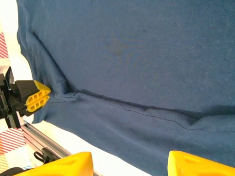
<question>The cloth at pixel (168, 45): how far in front of the fingers, along the direction the hand points? A rough figure will do.</question>
<answer>Roughly 131 millimetres</answer>
<question>Quick one: lateral offset from the jaws to the cloth at pixel (168, 45)? A rough figure will do.</question>
<answer>Right by 41 millimetres</answer>
<question>In the wrist camera's image, what's the vertical gap between the cloth at pixel (168, 45) and the gripper's pointing direction? A rough figure will do.</question>
<answer>Up by 26 millimetres</answer>
